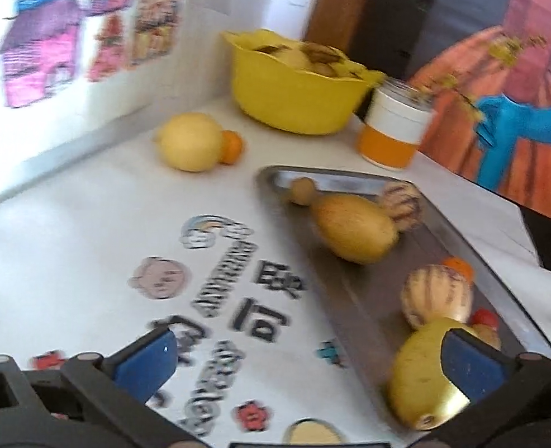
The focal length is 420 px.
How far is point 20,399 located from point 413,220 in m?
0.357

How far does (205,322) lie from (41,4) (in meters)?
0.236

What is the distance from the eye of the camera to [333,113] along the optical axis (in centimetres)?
49.9

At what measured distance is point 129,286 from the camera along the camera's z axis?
0.248 meters

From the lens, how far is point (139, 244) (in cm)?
28.4

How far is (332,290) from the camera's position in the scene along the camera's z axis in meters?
0.303

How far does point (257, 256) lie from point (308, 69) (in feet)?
0.848

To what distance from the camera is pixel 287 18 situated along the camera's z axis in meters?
0.611

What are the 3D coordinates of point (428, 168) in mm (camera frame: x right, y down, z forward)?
(225, -83, 580)

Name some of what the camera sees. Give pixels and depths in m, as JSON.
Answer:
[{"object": "tray", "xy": [373, 291], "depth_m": 0.314}, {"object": "yellow mango", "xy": [418, 380], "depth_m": 0.200}]

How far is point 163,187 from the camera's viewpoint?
35.0 centimetres

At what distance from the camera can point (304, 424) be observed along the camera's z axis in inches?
7.94

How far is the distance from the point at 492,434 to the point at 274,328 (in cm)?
20.4

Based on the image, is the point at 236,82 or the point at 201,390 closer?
the point at 201,390

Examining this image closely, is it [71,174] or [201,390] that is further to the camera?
[71,174]

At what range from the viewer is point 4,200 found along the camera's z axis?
0.258 m

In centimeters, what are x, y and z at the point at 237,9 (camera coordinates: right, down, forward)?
(-5.6, -29.3, 51.2)

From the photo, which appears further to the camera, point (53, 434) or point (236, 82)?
point (236, 82)
